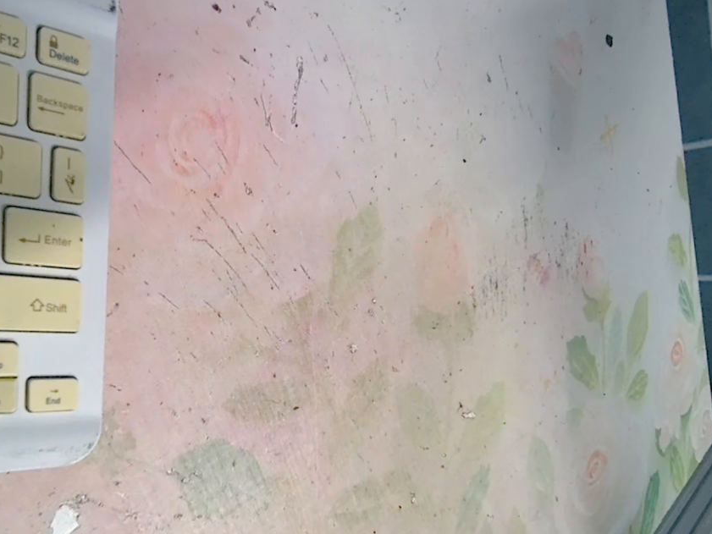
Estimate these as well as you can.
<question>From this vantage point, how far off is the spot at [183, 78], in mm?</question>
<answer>Roughly 210 millimeters.</answer>
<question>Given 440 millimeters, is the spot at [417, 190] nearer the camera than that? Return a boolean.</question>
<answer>true</answer>
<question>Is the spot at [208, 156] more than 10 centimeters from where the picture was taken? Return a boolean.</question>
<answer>true</answer>
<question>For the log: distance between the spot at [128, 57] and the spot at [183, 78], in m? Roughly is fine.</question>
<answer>About 0.02 meters, straight-line.</answer>
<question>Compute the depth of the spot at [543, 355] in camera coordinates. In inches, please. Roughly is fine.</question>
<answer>Somewhere near 15 inches.</answer>
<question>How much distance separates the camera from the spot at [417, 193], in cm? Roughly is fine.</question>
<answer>Somewhere near 30 centimeters.</answer>
